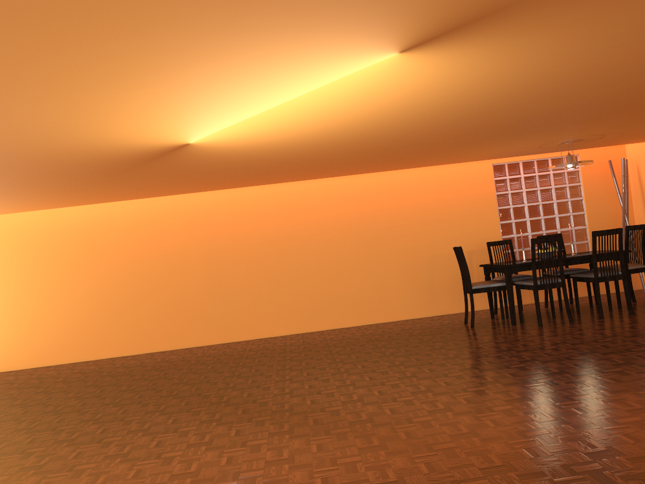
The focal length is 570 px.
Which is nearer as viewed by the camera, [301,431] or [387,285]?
[301,431]

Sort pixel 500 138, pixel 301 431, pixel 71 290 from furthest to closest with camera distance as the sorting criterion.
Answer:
pixel 71 290 > pixel 500 138 > pixel 301 431

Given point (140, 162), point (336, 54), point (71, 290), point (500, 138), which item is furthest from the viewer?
point (71, 290)

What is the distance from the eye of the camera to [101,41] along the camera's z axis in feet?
6.53

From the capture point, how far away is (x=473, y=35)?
2371 mm

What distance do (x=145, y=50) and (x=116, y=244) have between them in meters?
4.86

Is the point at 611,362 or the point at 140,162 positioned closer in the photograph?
the point at 611,362

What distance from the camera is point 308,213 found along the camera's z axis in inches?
265

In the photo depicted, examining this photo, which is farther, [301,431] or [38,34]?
[301,431]

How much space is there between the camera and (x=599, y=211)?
273 inches

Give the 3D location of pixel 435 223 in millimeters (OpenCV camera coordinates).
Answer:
(1345, -219, 6806)

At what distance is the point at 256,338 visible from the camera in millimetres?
6656

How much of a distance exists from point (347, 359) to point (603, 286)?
12.7 ft

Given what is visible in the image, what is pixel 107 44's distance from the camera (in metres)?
2.02

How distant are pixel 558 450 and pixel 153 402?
109 inches

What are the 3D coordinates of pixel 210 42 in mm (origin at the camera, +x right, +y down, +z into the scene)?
(-411, -733, 2109)

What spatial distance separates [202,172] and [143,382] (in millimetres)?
1846

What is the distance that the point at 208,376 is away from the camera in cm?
472

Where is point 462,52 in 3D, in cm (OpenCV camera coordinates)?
(63, -85, 256)

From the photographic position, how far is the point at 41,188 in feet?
15.8

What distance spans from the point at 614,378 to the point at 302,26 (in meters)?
2.58

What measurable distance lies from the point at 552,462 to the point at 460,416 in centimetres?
72

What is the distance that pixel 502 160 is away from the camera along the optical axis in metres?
6.87
